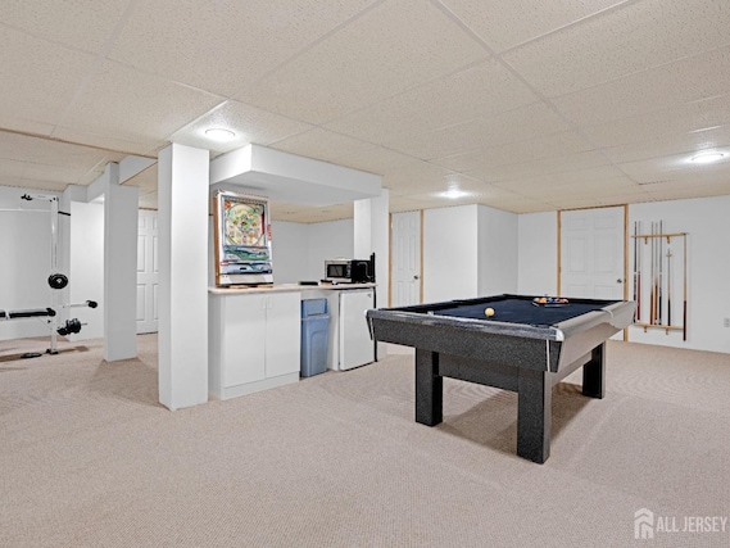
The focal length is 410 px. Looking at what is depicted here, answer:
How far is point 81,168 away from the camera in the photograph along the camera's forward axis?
4.95m

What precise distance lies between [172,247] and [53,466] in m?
1.69

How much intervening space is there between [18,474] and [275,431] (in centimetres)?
145

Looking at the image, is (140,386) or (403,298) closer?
(140,386)

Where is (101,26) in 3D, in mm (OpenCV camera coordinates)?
(-1122, -1056, 1729)

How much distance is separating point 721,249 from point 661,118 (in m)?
4.19

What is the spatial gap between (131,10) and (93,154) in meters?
3.33

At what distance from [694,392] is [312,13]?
180 inches

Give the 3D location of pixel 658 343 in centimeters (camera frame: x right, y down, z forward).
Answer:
(440, 104, 621)

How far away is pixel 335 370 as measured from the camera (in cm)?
462

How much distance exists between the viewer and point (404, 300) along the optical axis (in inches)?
312

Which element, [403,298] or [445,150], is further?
[403,298]

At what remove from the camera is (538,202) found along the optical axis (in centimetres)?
644

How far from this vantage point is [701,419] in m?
3.20

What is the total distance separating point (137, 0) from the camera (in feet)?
5.09

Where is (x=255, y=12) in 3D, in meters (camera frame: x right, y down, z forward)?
(-0.44, -1.05, 1.64)

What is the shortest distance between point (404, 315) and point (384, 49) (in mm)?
1664

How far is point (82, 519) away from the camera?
1.87 m

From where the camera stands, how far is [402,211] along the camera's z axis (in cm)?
775

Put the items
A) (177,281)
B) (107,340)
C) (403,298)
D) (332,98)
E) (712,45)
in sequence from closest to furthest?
(712,45) → (332,98) → (177,281) → (107,340) → (403,298)

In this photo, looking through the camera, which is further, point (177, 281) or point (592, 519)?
point (177, 281)

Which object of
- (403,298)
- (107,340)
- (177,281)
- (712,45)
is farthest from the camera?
(403,298)

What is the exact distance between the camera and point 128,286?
16.0 feet
